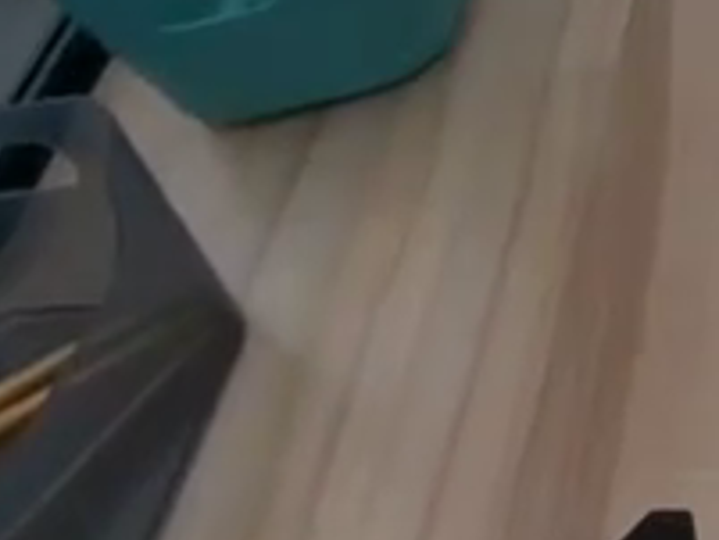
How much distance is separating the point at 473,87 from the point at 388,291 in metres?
0.09

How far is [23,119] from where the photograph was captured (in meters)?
0.38

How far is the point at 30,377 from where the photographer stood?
0.38m

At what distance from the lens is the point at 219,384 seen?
38.2 centimetres

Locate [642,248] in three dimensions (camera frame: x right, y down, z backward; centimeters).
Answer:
(8.1, -0.7, -33.3)

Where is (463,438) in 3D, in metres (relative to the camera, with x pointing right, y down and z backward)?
(0.028, 0.046, -0.321)

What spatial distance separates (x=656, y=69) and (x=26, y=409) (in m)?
0.22

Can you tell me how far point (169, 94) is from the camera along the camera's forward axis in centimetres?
46.5

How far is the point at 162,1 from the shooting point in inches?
16.36

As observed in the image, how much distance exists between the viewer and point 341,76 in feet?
1.43

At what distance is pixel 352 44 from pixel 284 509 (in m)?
0.17

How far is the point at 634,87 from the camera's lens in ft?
1.24

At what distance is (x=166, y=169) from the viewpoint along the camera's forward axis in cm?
47.9

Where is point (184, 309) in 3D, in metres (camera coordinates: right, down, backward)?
(-0.049, 0.013, -0.374)

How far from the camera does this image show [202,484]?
0.36 metres

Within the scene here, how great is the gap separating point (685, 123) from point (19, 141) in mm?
199
